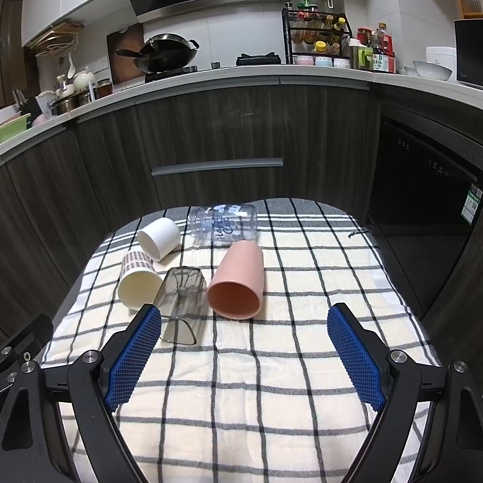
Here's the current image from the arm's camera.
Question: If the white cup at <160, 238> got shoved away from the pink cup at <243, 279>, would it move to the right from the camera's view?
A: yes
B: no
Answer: B: no

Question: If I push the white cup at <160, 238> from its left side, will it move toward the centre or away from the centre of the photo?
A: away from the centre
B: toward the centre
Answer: B: toward the centre

